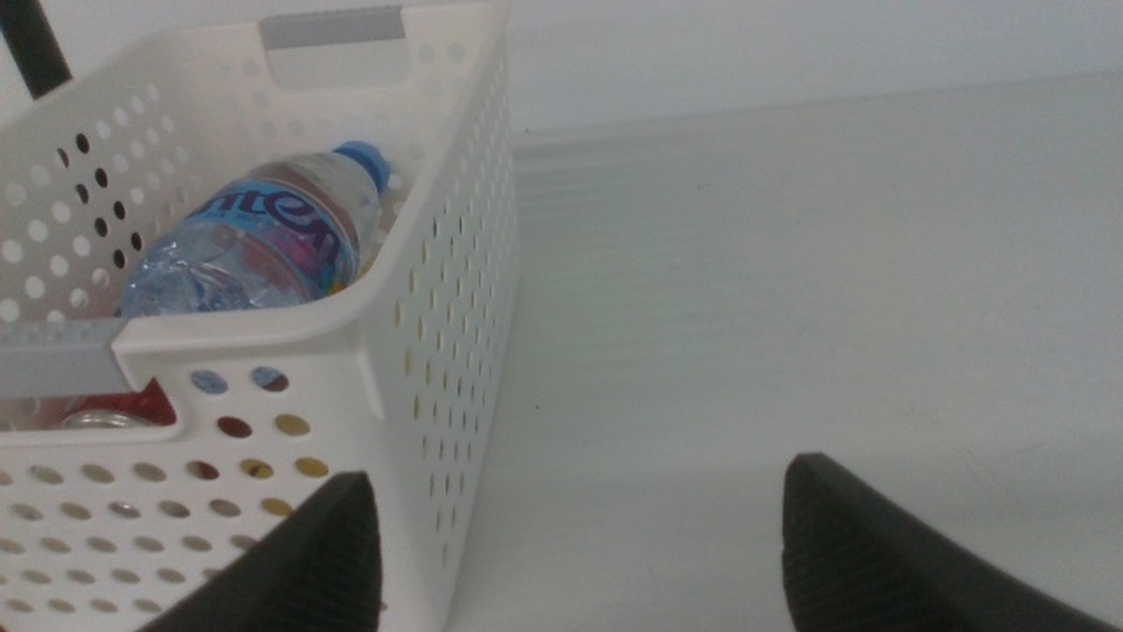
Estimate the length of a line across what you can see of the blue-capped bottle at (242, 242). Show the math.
Physical span ≈ 11.4 cm
Opposite edges: (133, 270), (379, 209)
Span in the image = √((379 − 133)² + (270 − 209)²) = 253 px
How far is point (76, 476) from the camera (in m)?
0.209
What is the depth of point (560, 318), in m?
0.417
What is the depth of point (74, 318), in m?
0.336
